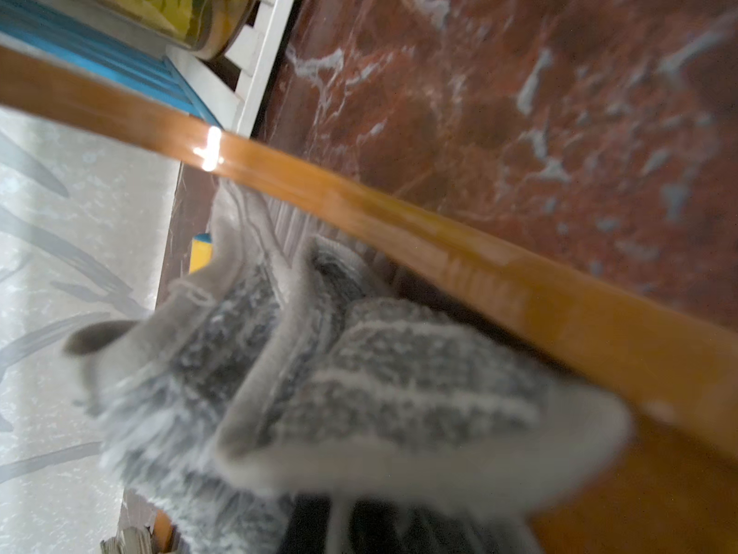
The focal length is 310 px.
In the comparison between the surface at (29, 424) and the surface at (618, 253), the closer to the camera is the surface at (618, 253).
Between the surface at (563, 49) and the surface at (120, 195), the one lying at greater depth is the surface at (120, 195).
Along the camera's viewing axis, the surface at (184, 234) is 28.3 cm out.
